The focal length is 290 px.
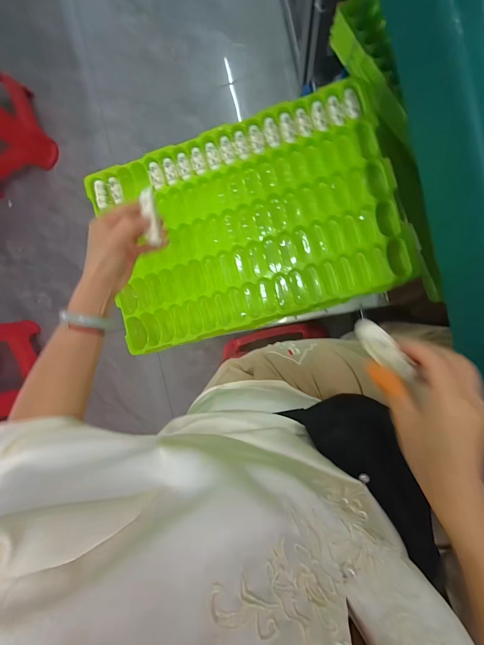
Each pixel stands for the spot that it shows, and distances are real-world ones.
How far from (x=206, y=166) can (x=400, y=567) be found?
2.159 ft

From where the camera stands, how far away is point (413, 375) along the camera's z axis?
24.4 cm

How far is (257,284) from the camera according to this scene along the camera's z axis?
57.3 cm

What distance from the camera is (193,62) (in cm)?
119.2

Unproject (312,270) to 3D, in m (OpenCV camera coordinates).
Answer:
(0.136, -0.101, 0.562)

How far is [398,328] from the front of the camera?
601 millimetres

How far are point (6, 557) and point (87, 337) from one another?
0.853 ft

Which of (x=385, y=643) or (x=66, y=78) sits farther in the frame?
(x=66, y=78)

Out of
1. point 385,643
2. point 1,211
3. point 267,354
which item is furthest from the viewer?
point 1,211

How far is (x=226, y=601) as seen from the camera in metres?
0.149

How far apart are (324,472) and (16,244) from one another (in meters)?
1.670

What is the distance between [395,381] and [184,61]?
150.8 cm

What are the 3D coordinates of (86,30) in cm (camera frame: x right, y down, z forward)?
(-66.1, -124.4, 123.6)

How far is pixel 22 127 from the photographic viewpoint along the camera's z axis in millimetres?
1137

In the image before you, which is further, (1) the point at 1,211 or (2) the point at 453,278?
(1) the point at 1,211

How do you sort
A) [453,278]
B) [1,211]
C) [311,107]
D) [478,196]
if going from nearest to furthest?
[478,196] → [453,278] → [311,107] → [1,211]

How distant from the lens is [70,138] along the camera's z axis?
121.2 centimetres

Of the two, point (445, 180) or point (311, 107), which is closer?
point (445, 180)

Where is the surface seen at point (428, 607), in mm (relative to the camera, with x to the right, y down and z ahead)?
(128, 196, 200)

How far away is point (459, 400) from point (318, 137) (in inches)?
20.72

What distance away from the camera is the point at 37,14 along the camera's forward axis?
4.048ft

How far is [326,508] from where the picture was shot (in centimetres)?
22.2

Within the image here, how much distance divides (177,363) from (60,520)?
41.54 inches
